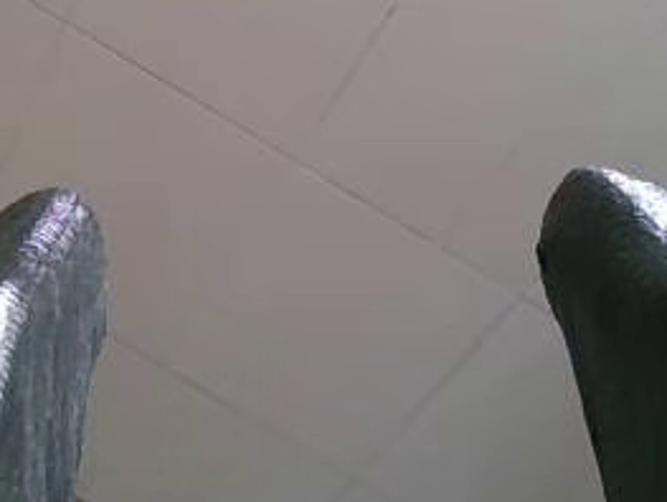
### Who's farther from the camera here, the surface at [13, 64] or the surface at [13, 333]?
the surface at [13, 64]

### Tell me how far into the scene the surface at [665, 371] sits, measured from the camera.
approx. 0.078 m

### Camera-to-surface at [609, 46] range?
approx. 0.683 m

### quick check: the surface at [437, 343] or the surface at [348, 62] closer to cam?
the surface at [348, 62]

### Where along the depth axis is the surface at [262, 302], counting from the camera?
approx. 0.860 m

